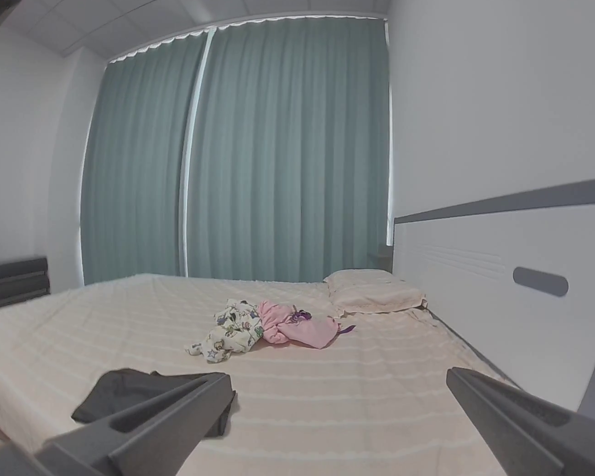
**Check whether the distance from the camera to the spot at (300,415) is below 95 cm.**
yep

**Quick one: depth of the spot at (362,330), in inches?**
30.6 in

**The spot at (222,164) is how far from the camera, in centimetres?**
203.8 cm

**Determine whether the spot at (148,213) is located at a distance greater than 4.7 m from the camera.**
nope

